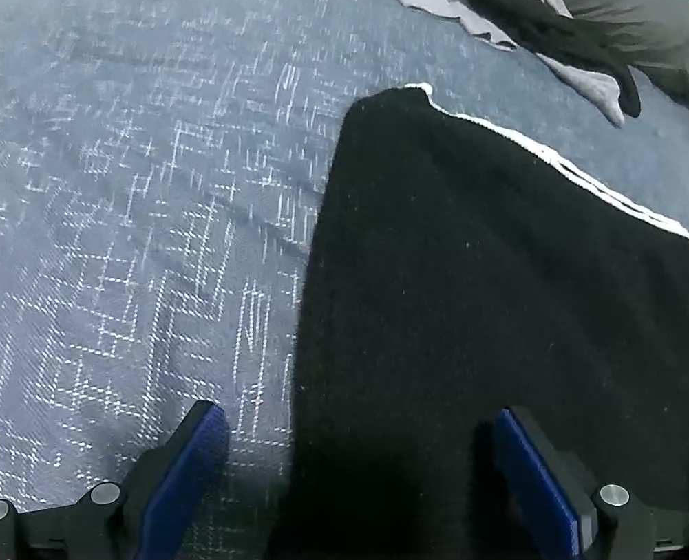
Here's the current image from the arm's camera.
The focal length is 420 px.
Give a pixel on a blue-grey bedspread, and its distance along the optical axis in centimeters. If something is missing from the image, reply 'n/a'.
[48, 166], 14.0 centimetres
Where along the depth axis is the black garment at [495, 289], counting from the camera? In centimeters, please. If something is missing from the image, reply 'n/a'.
16.6 centimetres.
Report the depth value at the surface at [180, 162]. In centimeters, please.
16.4 centimetres.
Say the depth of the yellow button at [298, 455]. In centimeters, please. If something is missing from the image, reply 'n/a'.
n/a
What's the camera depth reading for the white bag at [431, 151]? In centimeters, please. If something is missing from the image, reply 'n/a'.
n/a
